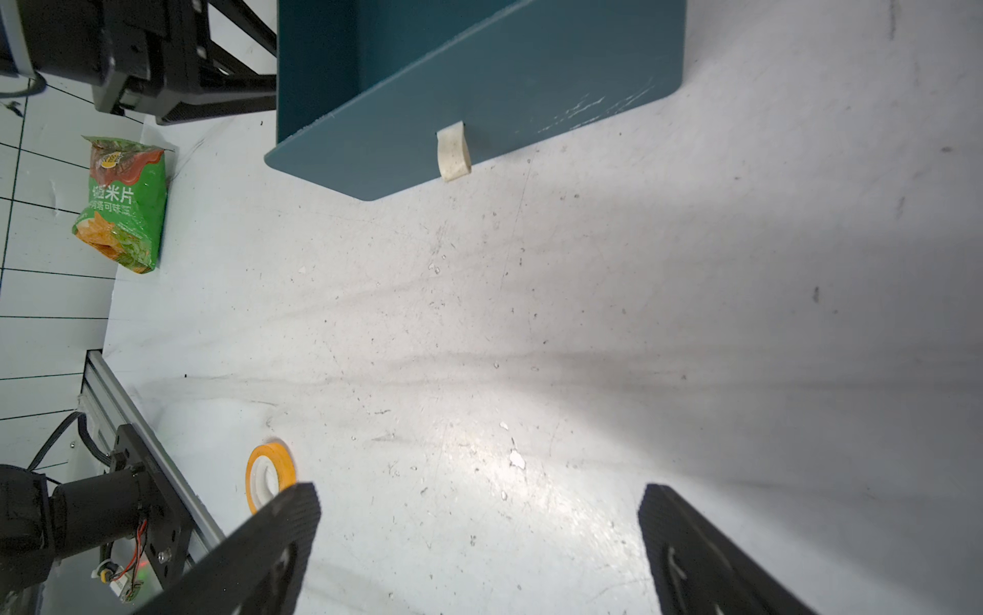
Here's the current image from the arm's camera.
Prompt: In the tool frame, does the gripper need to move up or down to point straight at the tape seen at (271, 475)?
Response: down

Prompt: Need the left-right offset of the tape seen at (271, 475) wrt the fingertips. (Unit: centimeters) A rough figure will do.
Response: left by 16 centimetres

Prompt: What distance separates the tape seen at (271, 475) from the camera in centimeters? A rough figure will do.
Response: 27 centimetres

